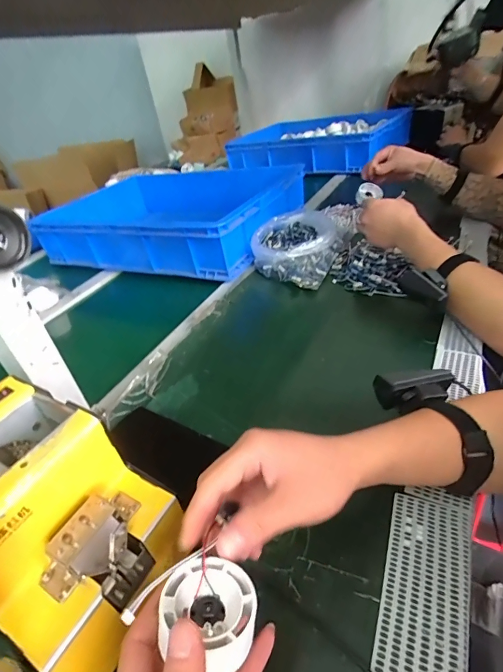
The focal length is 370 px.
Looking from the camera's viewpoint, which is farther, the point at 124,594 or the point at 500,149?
the point at 500,149

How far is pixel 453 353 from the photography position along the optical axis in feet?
1.604

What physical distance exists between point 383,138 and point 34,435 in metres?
1.263

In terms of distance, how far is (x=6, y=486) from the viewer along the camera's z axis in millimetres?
241

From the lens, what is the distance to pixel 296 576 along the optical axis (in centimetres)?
30.3

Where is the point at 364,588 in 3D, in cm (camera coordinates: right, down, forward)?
(8.7, 19.6, 28.8)

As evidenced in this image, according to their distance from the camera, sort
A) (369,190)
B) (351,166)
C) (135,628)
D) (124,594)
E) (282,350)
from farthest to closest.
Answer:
(351,166) → (369,190) → (282,350) → (124,594) → (135,628)

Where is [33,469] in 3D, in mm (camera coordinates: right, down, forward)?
(-146, 89, 248)

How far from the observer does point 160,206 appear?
116.7 centimetres

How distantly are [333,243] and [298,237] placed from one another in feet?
0.329

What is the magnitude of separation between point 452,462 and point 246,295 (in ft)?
1.535

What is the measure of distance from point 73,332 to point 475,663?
3.152 feet

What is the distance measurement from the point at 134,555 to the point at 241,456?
10.8cm

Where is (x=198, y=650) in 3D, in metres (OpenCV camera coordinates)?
(-0.026, 0.152, 0.179)

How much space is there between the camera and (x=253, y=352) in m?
0.585

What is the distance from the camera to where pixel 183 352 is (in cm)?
56.9

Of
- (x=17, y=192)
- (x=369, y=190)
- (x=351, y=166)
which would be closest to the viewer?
(x=369, y=190)

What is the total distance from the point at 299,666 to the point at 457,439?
0.203 m

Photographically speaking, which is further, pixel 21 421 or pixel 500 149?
pixel 500 149

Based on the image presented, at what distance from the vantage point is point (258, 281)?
2.414ft

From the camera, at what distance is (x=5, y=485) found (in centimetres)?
24.1

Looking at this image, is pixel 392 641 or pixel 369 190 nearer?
pixel 392 641

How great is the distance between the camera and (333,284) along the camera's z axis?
2.274 feet
